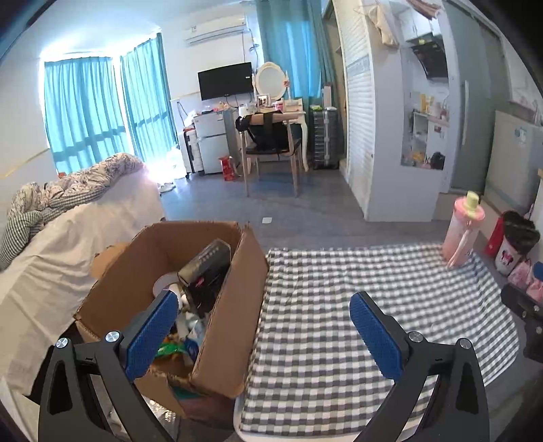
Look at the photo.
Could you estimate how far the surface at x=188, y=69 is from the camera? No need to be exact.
2.1 metres
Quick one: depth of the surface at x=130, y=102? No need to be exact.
2.5 metres
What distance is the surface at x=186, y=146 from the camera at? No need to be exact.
2.4 metres
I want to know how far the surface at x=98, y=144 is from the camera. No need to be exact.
2.2 metres
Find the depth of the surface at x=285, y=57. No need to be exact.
1.9 metres
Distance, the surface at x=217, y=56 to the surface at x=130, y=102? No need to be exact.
1.7 metres
